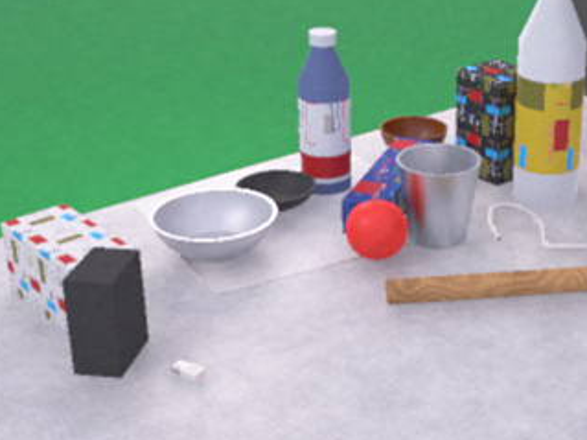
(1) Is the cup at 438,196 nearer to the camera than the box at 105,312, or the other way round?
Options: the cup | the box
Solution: the box
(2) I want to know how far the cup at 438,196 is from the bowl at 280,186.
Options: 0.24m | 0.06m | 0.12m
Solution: 0.24m
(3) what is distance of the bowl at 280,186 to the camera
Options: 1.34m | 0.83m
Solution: 1.34m
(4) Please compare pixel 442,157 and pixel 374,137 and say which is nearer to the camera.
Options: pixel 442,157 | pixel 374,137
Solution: pixel 442,157
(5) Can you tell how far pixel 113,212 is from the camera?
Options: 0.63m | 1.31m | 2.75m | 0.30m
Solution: 1.31m
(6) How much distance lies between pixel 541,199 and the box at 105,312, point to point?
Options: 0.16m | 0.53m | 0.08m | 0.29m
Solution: 0.53m
